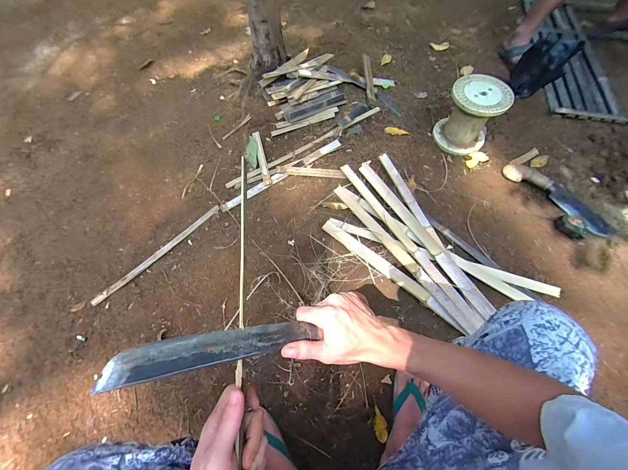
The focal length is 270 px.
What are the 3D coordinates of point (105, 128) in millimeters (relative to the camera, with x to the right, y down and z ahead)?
(-938, -480, 1208)

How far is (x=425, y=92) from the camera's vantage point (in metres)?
1.274

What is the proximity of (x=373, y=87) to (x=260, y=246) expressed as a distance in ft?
2.833

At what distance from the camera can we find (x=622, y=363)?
0.691 metres

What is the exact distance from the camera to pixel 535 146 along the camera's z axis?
3.708 ft

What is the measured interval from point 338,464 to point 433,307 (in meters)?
0.457

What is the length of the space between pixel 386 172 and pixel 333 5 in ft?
4.950

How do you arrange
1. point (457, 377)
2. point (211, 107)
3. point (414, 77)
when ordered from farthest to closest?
point (414, 77), point (211, 107), point (457, 377)

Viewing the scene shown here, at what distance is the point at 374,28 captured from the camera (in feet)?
5.234

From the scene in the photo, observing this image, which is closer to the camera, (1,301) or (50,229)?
(1,301)

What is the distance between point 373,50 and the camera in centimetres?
140.3

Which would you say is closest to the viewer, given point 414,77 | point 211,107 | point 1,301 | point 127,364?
point 127,364

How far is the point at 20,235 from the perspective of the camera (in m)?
0.960

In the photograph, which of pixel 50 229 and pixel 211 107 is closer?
pixel 50 229

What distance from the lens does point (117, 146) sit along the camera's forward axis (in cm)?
115.1

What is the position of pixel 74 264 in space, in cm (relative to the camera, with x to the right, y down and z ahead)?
(-79.3, 9.6, 89.0)

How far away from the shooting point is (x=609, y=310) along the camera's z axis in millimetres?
761

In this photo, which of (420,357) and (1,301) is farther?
(1,301)

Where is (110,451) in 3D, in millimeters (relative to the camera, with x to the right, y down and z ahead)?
(-278, 295, 366)

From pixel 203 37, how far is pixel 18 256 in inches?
56.20

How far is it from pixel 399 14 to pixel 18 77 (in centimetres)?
223.0

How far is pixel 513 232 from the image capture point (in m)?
0.896

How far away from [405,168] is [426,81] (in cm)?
62.2
